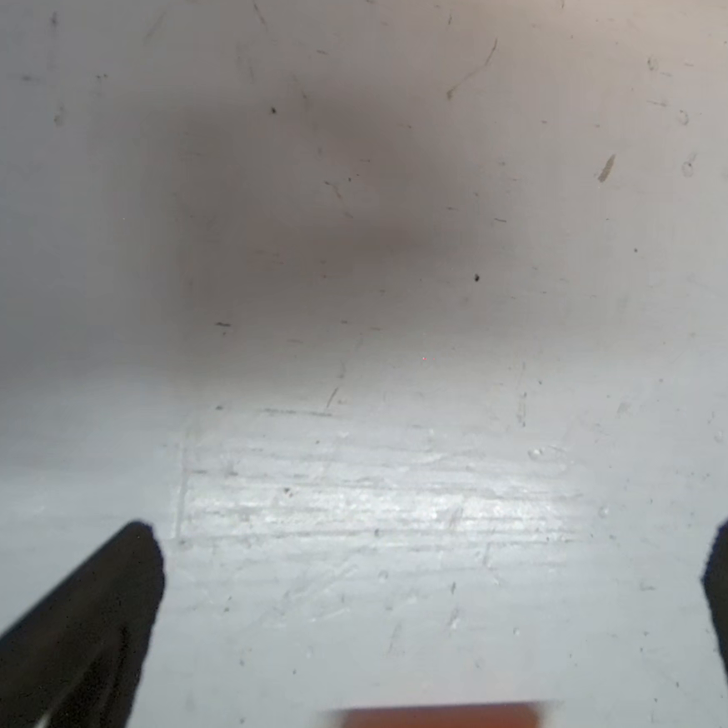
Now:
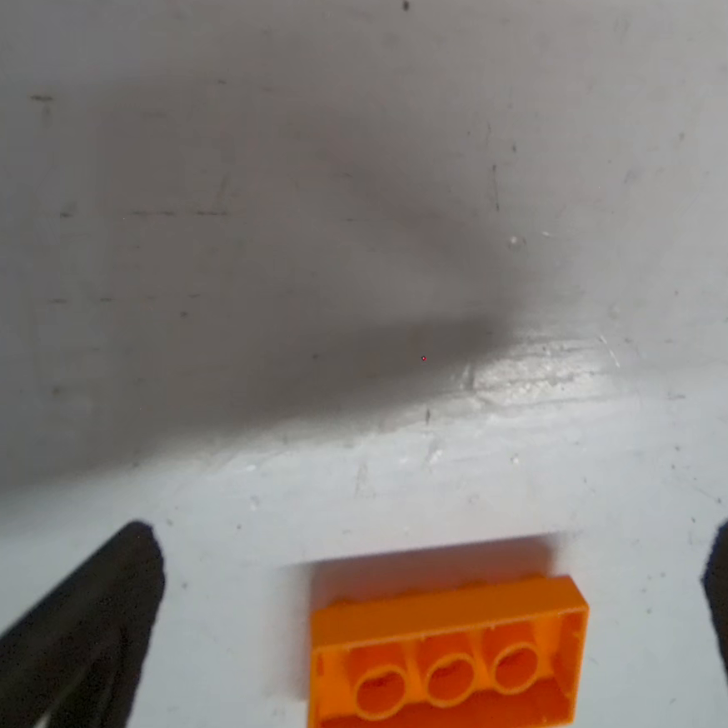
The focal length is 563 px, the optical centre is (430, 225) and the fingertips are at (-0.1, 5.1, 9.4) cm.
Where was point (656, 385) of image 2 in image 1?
[632, 576]
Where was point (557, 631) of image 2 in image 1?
out of view
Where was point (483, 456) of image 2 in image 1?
[491, 626]
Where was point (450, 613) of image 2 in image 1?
out of view
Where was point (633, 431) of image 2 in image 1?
[612, 615]
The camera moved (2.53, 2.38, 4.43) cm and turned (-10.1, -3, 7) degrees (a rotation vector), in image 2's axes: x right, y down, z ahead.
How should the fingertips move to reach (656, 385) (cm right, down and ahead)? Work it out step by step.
Same point in image 1: (632, 576)
Lens distortion: small, but non-square pixels can throw off triangulation
Estimated depth ≈ 14.1 cm
Right of the camera ≈ 5.7 cm
Down from the camera ≈ 3.7 cm
Offset = (right, down, depth) − fingertips = (5.7, 3.7, 14.1) − (-0.1, 5.1, 9.4) = (5.8, -1.4, 4.7) cm
Is that point where the fingertips would close? no
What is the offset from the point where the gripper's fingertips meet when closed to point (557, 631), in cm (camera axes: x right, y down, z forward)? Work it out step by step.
Same point in image 1: out of view, so can't triangulate
Estimated depth ≈ 13.7 cm
Right of the camera ≈ 3.1 cm
Down from the camera ≈ 9.3 cm
Offset = (right, down, depth) − fingertips = (3.1, 9.3, 13.7) − (-0.1, 5.1, 9.4) = (3.2, 4.2, 4.3) cm
Is that point where the fingertips would close? no
